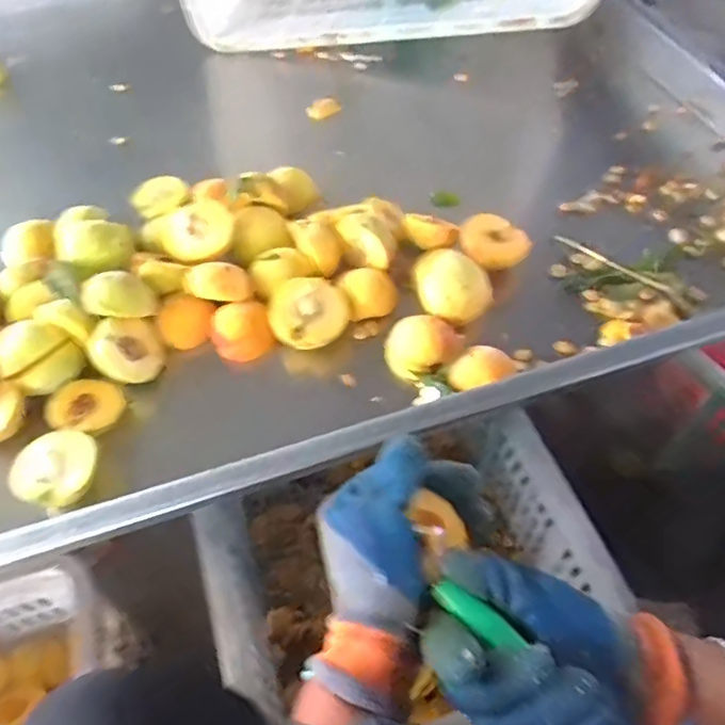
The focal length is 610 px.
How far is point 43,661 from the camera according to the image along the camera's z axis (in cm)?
64.6

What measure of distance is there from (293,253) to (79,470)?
0.839 feet

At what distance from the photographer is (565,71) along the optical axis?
869mm

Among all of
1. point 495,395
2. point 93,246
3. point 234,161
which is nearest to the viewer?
point 495,395

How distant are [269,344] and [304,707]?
0.31 m

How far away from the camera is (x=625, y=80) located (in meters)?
0.77

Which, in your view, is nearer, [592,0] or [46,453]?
[46,453]

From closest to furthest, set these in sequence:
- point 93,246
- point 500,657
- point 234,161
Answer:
point 500,657, point 93,246, point 234,161

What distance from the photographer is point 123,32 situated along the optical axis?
1.07 m

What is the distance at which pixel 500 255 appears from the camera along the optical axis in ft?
1.89

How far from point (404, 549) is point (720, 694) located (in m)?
0.18

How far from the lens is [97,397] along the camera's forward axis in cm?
50.3

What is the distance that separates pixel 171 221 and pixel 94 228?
0.07 metres

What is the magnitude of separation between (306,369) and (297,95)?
0.52 meters

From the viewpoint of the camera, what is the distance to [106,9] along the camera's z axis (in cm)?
105.1

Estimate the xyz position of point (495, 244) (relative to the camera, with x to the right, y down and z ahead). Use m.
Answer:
(0.127, -0.113, 0.581)

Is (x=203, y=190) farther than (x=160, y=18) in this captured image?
No

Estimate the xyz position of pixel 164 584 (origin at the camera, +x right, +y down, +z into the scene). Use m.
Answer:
(-0.250, 0.281, 0.768)

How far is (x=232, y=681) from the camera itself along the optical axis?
0.51m

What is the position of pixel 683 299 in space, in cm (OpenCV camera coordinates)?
(29.4, -5.8, 55.5)

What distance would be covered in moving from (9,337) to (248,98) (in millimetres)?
571

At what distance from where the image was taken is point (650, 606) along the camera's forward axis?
2.076 feet

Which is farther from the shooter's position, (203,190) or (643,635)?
(203,190)
